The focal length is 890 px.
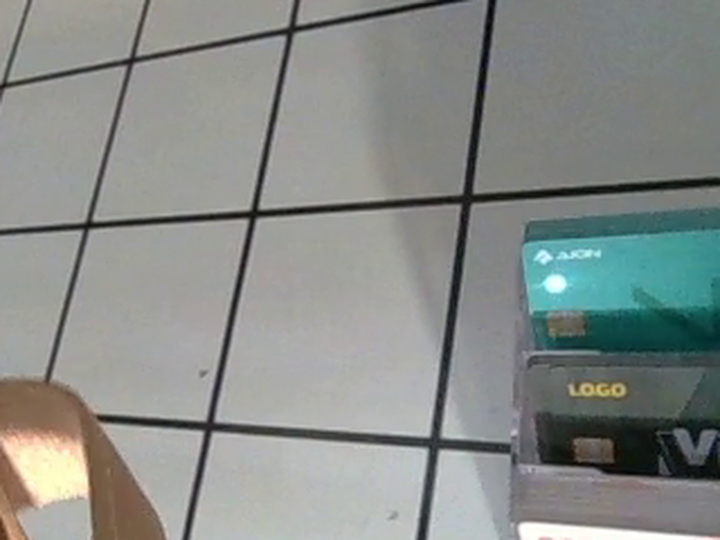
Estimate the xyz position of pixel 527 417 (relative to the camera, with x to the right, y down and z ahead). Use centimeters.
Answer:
(4.9, 4.4, 26.6)

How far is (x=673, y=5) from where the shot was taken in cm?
36.5

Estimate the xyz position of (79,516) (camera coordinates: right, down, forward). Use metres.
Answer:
(-0.124, 0.109, 0.376)

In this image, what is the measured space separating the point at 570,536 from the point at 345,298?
0.495 feet

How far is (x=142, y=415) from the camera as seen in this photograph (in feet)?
1.263

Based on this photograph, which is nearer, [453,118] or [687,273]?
[687,273]

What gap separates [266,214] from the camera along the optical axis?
0.404 metres

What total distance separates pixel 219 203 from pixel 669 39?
199 millimetres

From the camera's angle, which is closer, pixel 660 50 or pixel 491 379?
pixel 491 379

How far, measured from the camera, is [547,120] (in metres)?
0.366

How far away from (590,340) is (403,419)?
3.59 inches

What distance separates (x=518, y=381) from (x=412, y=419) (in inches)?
3.05

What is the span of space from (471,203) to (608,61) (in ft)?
0.248

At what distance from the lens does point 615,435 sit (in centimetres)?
26.1

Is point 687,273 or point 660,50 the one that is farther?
point 660,50

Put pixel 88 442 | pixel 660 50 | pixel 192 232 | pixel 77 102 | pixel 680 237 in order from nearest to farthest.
pixel 88 442 → pixel 680 237 → pixel 660 50 → pixel 192 232 → pixel 77 102

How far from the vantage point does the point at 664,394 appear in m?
0.251

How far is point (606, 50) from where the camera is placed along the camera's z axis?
1.209 ft

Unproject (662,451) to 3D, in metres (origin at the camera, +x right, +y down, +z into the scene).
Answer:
(0.085, 0.051, 0.257)

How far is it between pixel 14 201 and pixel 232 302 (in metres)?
0.170

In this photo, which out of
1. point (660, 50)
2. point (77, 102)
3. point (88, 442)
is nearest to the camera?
point (88, 442)

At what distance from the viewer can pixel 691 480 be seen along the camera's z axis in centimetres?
24.0

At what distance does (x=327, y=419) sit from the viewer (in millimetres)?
349
